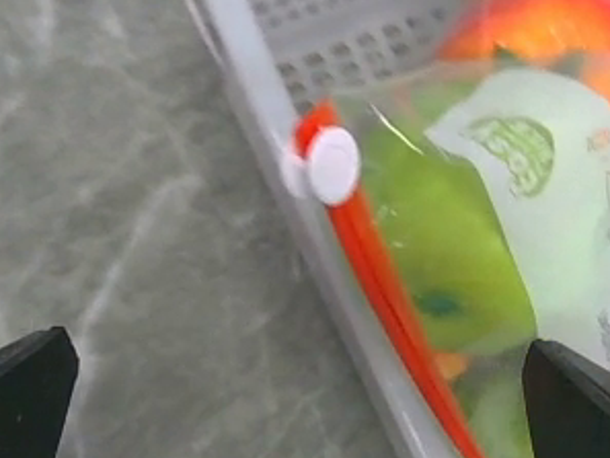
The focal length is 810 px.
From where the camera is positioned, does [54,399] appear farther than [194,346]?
No

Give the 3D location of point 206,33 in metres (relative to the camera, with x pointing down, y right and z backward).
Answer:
(-0.087, -0.044, -0.365)

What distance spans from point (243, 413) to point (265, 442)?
0.02 metres

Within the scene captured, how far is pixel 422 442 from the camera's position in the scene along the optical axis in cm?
25.7

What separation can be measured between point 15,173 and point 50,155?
16 millimetres

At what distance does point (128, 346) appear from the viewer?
329 millimetres

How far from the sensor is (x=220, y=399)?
0.34 m

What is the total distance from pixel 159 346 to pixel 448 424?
0.15 metres

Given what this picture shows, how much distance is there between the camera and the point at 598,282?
0.723 feet

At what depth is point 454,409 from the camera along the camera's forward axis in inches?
8.58

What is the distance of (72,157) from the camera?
0.33m

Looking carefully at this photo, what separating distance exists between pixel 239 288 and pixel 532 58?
0.539ft

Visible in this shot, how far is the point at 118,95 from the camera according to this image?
0.34 m

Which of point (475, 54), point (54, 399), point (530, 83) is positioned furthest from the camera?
point (475, 54)

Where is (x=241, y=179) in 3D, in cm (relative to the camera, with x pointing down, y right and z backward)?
(-2.2, -2.8, -36.0)

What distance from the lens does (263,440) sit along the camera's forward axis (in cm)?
34.5

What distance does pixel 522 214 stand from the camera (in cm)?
19.4

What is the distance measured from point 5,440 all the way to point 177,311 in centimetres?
21.9

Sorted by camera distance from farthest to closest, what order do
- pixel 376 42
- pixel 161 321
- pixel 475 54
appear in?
pixel 376 42, pixel 161 321, pixel 475 54

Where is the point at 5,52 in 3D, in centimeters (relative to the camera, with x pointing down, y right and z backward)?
(-7.1, -12.1, -32.8)

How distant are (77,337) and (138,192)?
0.07 metres
